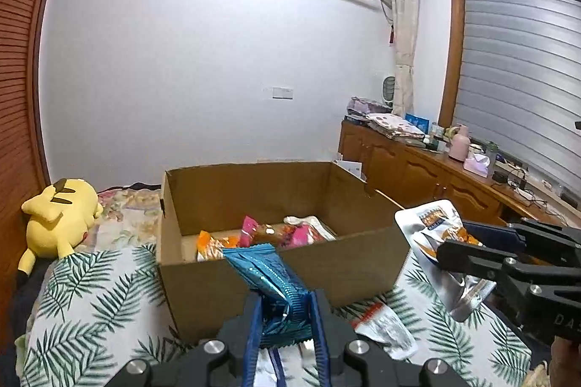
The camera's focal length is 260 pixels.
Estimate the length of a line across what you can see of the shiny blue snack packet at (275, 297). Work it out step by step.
True size ≈ 5.4 cm
Edges: (255, 245), (294, 343)
Size in the image = √((294 - 255)² + (343 - 245)²) = 105 px
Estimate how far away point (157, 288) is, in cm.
31.1
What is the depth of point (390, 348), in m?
0.256
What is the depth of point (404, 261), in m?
0.324
